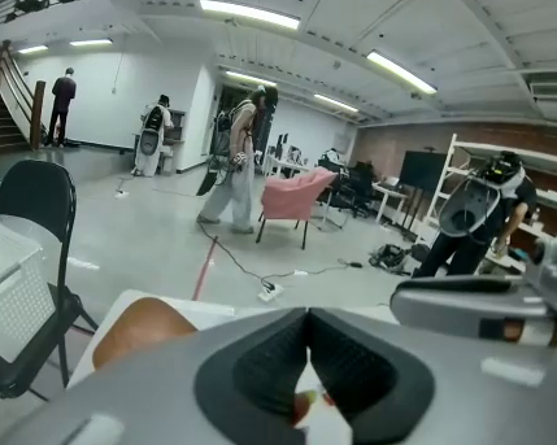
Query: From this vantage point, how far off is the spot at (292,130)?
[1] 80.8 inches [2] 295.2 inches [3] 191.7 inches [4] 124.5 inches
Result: 3
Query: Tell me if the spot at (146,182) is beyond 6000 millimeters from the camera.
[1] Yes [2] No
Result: 2
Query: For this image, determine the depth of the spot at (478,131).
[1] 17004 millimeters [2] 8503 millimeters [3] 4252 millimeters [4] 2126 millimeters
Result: 4
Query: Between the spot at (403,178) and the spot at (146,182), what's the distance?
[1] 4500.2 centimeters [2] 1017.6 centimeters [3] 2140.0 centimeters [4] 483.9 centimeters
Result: 4
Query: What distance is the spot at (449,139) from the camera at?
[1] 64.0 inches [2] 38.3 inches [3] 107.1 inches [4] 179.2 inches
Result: 3
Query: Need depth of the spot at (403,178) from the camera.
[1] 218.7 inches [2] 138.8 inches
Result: 2
